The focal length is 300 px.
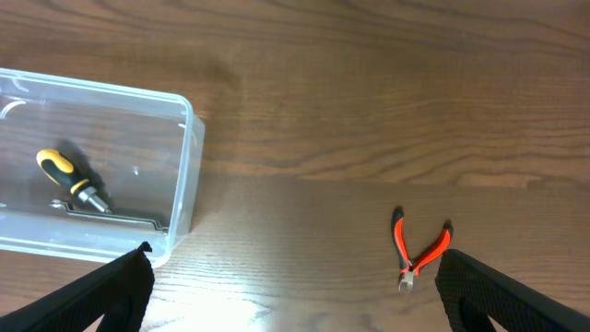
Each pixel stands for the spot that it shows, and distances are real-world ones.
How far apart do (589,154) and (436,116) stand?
0.744ft

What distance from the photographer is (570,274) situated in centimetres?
41.5

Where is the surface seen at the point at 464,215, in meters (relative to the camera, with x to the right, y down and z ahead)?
(0.241, 0.071, 0.417)

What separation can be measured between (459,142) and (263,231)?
30.4cm

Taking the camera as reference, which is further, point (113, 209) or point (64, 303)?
point (113, 209)

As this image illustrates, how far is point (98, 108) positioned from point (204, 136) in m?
0.156

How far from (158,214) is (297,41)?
12.21 inches

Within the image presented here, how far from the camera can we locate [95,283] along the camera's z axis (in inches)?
2.72

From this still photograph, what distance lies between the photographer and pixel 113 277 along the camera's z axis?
7.5 cm

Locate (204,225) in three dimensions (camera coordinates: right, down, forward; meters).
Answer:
(-0.121, 0.084, 0.411)

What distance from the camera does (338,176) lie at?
0.418 meters

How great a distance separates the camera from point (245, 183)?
0.415m

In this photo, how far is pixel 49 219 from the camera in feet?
1.335

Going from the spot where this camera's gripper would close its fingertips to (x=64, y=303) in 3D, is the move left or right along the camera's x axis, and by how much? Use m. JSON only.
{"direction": "left", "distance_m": 0.046}

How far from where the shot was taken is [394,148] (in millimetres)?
421

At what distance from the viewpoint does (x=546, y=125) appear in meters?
0.426

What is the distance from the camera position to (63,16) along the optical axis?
42.2 centimetres

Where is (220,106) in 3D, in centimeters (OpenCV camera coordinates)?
(-10.0, -8.1, 42.0)

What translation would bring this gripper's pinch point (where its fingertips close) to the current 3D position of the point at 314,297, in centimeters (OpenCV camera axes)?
(3.1, 14.7, 31.3)

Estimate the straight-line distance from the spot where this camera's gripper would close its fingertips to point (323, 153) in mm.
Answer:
331

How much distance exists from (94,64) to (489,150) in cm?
57.4

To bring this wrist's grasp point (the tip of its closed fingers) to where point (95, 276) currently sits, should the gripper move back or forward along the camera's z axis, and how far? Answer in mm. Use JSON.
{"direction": "back", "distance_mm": 23}

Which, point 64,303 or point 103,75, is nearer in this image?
point 64,303

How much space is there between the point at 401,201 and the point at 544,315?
37.1cm
